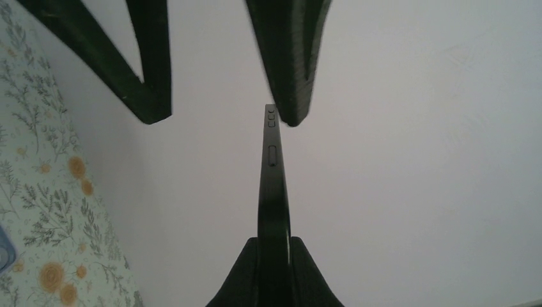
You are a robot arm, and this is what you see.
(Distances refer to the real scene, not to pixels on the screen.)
**Quick check: how far is point (x=69, y=125) from point (x=525, y=220)?**
36.2 inches

**What distance separates point (x=152, y=15) from the black phone @ (x=273, y=180)?**
3.5 inches

**What's the z-distance of the black phone @ (x=273, y=180) from the camera?**
3.8 inches

**Estimate how far from the lens point (x=101, y=263) is.**
18.7 inches

**Estimate how far from the lens point (x=152, y=15) is.**
4.7 inches

**How much further away from here is point (x=525, y=220) than point (x=71, y=272)?**
6.4 inches

**How far does point (x=328, y=139) lie from the point of view of this shot?**
20.4 inches

